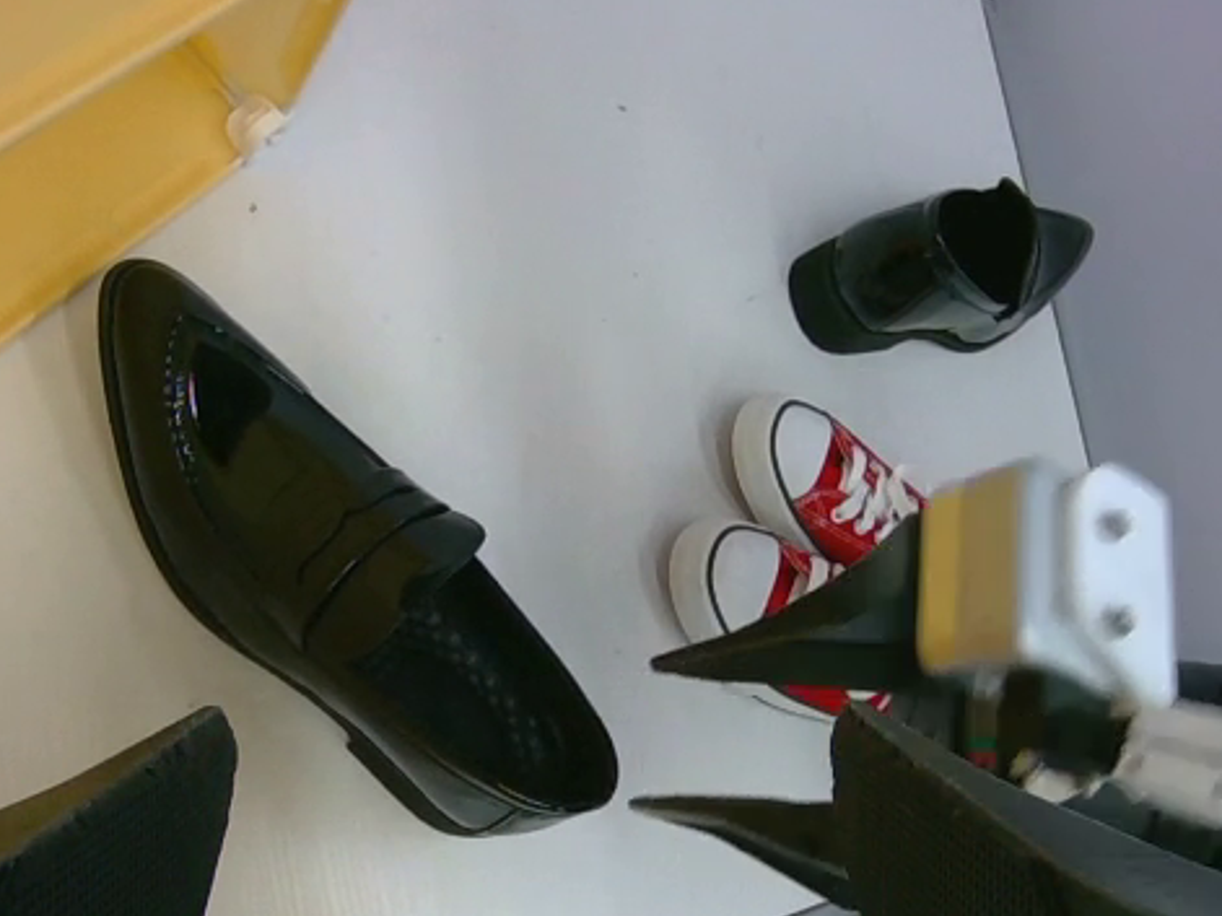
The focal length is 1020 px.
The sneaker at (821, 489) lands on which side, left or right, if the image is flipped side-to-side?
left
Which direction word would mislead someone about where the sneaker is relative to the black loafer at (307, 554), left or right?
left
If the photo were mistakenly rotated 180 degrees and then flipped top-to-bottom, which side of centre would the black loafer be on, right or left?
right
